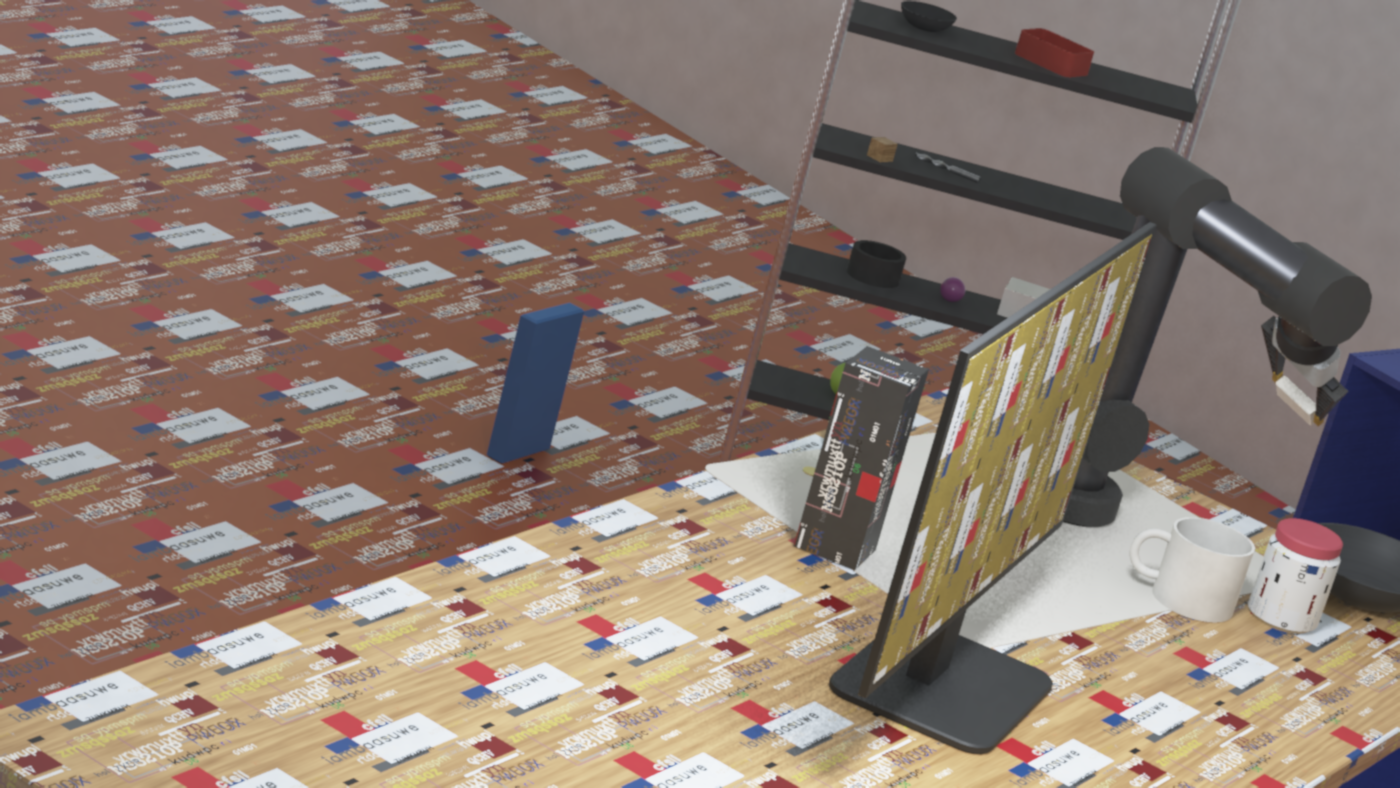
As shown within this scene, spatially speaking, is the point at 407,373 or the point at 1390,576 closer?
the point at 1390,576

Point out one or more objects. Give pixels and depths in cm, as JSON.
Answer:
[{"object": "mug", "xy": [1198, 568], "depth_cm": 350.4}, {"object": "block", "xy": [1296, 399], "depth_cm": 382.2}]

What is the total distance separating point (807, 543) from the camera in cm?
343.3

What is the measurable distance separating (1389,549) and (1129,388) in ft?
1.22

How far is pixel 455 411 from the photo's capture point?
5.92 metres

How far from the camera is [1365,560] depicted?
375.5 centimetres

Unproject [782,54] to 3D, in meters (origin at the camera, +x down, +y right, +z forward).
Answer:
(-0.764, 0.186, 7.505)

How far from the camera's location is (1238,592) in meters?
3.54

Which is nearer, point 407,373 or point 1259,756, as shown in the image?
point 1259,756

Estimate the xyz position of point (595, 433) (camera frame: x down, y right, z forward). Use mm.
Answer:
(71, -188, 5986)

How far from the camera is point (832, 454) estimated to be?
3.40 metres

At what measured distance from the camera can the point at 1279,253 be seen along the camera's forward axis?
11.644 ft

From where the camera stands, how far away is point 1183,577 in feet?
11.53

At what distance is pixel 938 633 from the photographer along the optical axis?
10.191 feet

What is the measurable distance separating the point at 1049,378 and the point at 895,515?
1.615 ft

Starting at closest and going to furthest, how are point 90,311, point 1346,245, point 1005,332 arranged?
1. point 1005,332
2. point 90,311
3. point 1346,245

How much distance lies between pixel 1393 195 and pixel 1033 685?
3.25 m

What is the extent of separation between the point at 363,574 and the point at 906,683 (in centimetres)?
217.1
